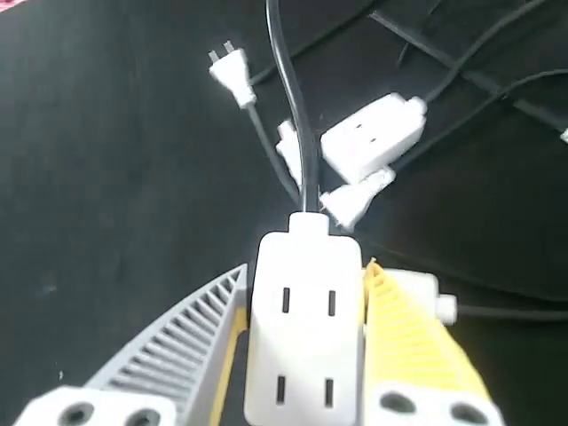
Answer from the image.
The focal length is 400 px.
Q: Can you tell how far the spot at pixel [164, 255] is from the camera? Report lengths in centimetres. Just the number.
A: 25.2
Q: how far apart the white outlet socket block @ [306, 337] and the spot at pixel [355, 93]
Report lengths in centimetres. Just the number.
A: 18.6
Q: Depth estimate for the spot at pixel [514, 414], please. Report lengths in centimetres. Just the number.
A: 17.8
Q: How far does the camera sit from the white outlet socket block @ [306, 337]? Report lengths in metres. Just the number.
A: 0.113
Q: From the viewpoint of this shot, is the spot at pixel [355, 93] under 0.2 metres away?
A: No
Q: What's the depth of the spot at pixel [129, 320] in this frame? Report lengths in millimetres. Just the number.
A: 243
